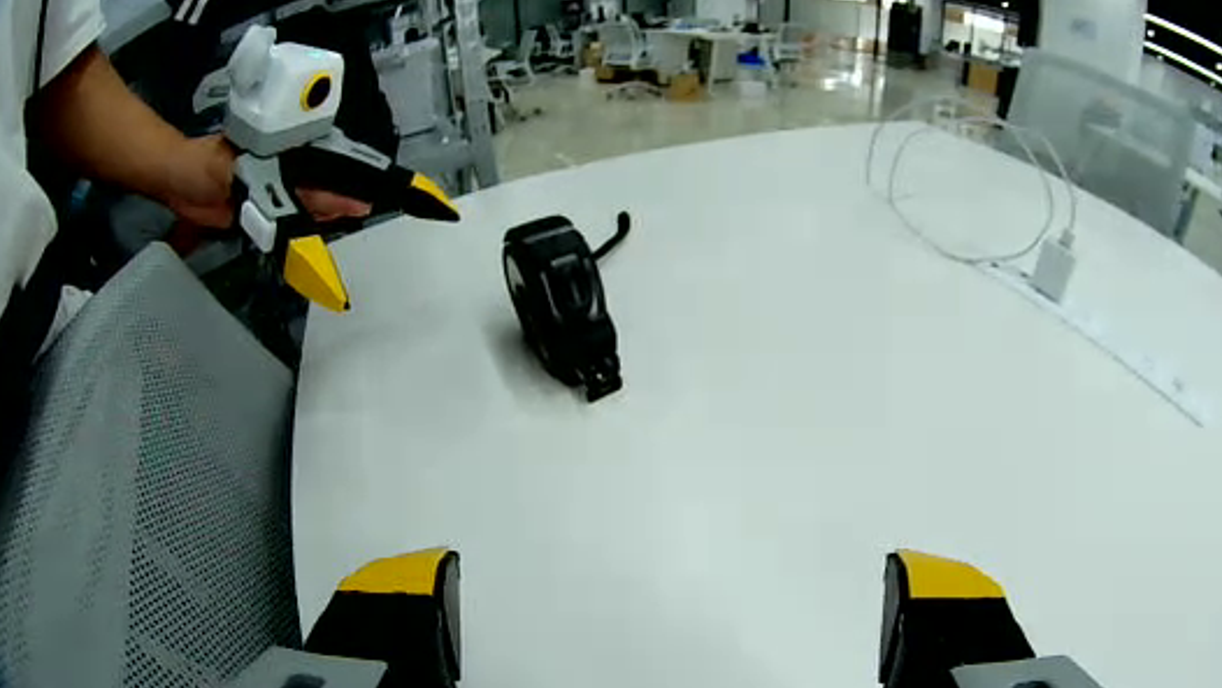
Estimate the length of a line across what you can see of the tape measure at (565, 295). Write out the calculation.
Real size ≈ 9.9 cm
Edge pixels: (565, 217), (565, 384)
Size in the image = 384 - 217 = 167 px
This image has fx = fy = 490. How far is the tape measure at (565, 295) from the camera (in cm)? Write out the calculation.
Distance = focal length * real size / size in the image = 490 * 9.9 / 167 = 29.0 cm
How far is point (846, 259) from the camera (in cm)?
41.1
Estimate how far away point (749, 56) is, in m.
4.38
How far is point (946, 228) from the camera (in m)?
0.47
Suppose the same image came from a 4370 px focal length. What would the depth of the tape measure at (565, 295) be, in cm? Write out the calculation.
Distance = focal length * real size / size in the image = 4370 * 9.9 / 167 = 259.1 cm
